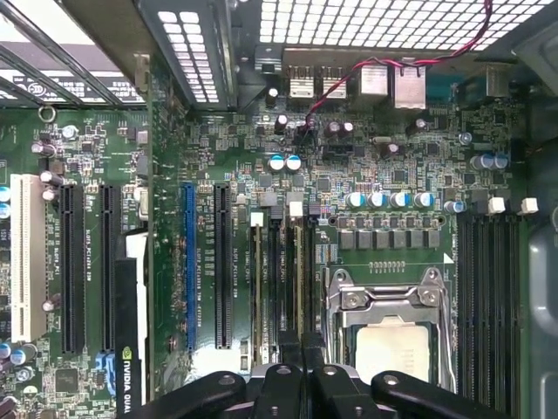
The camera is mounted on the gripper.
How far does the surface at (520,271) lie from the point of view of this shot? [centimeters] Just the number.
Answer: 21.0
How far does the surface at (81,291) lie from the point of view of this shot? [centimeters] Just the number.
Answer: 18.7
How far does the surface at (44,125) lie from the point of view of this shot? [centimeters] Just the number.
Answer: 18.8
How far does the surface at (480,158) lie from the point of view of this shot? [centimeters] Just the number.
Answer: 20.1
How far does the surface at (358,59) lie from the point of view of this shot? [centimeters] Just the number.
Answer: 17.5
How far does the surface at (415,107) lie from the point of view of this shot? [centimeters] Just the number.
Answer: 17.5
